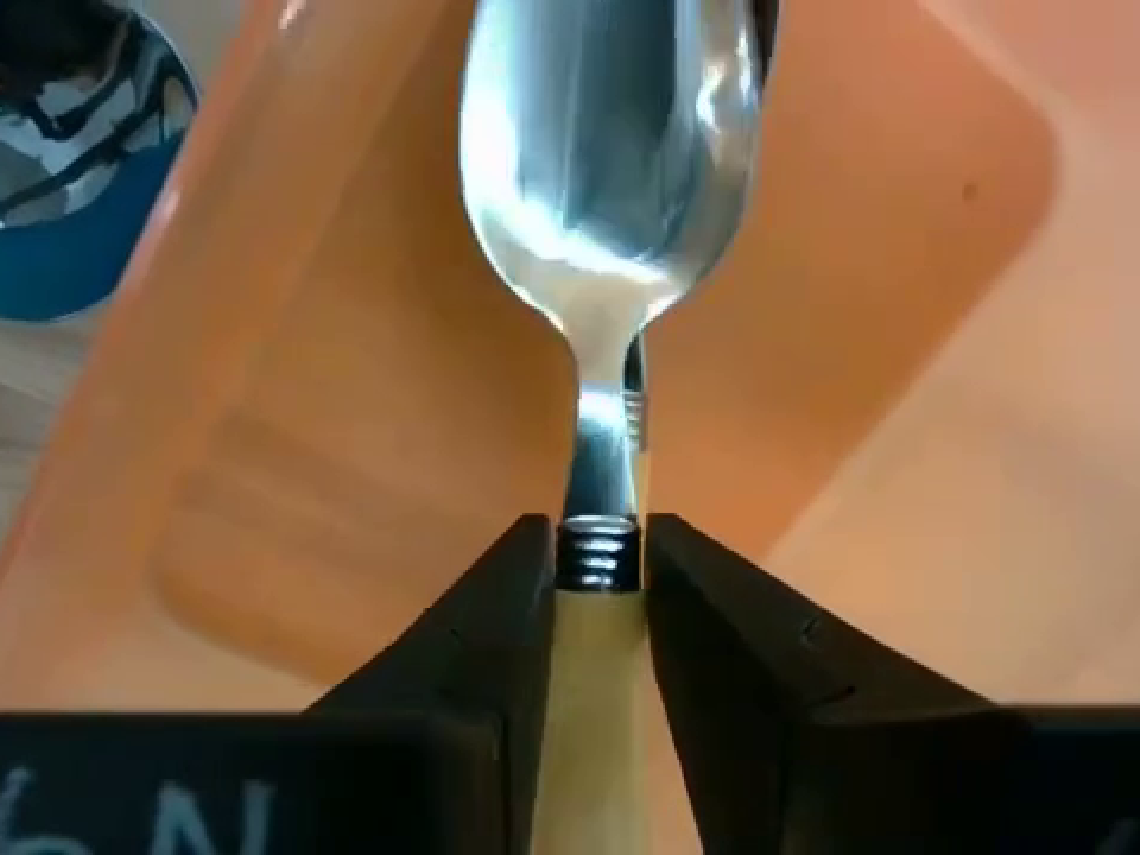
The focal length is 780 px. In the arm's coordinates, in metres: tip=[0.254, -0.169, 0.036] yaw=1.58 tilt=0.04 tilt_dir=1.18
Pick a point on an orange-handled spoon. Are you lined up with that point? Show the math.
Orange-handled spoon: at (611, 165)
Spot straight below the gripper: (615, 550)
Gap right in the image ≈ -0.002 m
Gap up in the image ≈ 0.051 m
Image right, in the arm's axes = (cos(yaw), sin(yaw)) = (cos(1.58), sin(1.58)) = (-0.009, 1.000)
Image up, in the arm's axes = (-sin(yaw), cos(yaw)) = (-1.000, -0.009)
Move = gap right × image right + gap up × image up = -0.002 × (-0.009, 1.000) + 0.051 × (-1.000, -0.009) = (-0.051, -0.002) m
New position = tip + move = (0.254, -0.169) + (-0.051, -0.002) = (0.203, -0.171) m
Distance to move = √((-0.051)² + (-0.002)²) = 0.051 m
Lined up (within 0.02 m)? 0.051 ≥ 0.02, so no
